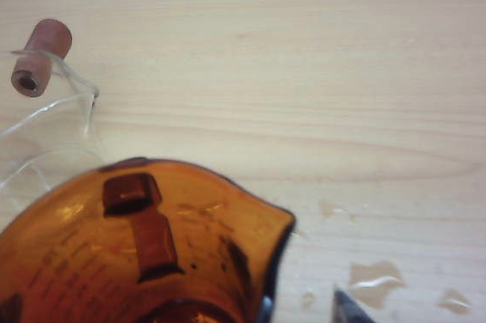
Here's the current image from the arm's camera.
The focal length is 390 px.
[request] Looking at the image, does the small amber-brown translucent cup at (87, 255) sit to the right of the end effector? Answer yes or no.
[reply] no
